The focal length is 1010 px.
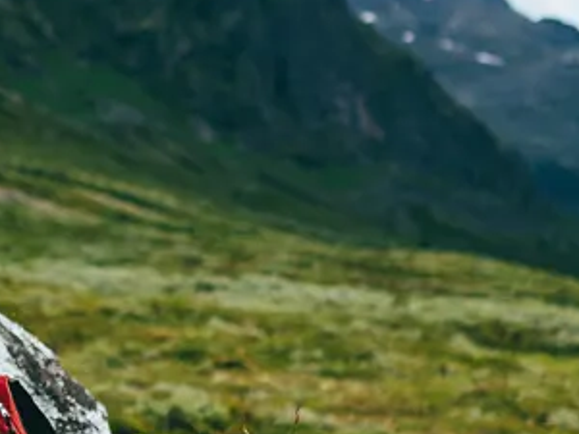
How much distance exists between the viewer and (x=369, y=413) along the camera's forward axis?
28.7 metres

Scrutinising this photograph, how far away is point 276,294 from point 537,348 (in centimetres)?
1639

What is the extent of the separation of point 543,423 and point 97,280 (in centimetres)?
3339

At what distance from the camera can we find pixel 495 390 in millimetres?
33653

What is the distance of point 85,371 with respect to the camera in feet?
96.4

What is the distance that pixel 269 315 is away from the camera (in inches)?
1907

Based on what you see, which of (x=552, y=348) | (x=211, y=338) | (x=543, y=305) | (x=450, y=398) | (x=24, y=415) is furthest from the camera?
(x=543, y=305)

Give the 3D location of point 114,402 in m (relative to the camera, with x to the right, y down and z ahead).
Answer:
(-4.35, 4.60, 24.63)

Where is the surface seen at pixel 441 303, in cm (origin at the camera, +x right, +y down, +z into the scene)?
(882, 522, 6274)

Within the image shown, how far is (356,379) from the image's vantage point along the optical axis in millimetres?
34772

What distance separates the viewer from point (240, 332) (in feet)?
138

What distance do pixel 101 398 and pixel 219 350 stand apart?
11738 mm

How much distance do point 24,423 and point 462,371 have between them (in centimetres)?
3160

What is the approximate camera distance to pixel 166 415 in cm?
2355

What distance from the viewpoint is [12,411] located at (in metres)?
7.29

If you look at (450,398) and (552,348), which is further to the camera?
(552,348)

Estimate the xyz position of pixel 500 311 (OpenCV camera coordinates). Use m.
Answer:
(11.89, 5.46, 60.86)

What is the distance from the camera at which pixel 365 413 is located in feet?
93.9

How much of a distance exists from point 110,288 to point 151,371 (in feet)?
81.1

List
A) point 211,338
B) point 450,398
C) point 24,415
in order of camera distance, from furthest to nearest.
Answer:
point 211,338, point 450,398, point 24,415

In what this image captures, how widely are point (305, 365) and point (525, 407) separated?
7887 mm

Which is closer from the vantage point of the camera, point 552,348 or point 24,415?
point 24,415
